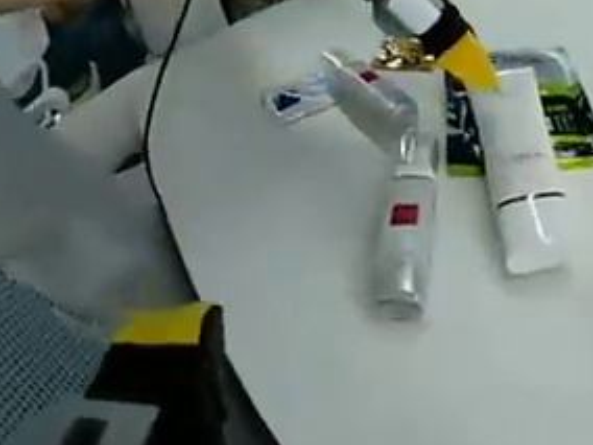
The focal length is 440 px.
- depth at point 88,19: 56 inches
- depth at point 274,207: 12 inches
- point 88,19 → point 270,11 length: 49 inches
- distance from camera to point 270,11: 22 inches
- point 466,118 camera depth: 12 inches
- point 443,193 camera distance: 11 inches
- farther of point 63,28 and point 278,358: Point 63,28
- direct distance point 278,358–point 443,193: 6 inches
